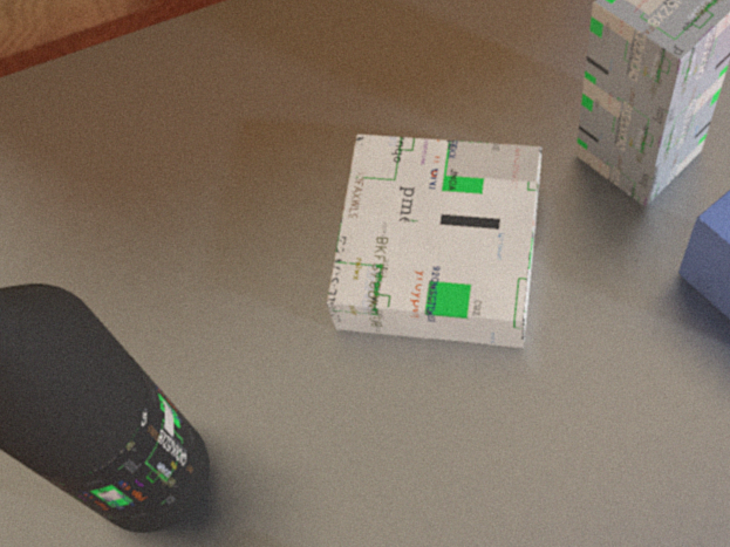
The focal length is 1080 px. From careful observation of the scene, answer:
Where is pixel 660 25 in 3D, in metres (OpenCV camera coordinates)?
(0.182, -0.153, 0.670)

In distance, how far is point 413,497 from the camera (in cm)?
75.2

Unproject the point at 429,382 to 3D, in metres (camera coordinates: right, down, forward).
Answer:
(0.047, 0.079, 0.786)

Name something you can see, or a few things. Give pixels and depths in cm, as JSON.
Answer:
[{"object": "box", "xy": [653, 83], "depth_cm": 69.8}]

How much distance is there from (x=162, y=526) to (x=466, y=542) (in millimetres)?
212

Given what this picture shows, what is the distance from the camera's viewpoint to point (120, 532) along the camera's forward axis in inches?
30.16

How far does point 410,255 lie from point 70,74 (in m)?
0.372

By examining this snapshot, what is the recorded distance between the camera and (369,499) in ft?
2.478

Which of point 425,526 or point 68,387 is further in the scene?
point 425,526

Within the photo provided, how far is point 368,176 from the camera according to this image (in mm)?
806

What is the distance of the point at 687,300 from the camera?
0.790 m

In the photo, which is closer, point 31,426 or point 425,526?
point 31,426

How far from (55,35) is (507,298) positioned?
506 millimetres

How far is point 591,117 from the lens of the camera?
2.592 ft

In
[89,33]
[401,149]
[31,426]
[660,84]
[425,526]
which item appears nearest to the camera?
[31,426]

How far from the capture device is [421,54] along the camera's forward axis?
0.909 meters

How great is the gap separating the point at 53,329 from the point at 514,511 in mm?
351

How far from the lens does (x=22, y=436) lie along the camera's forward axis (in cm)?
55.3
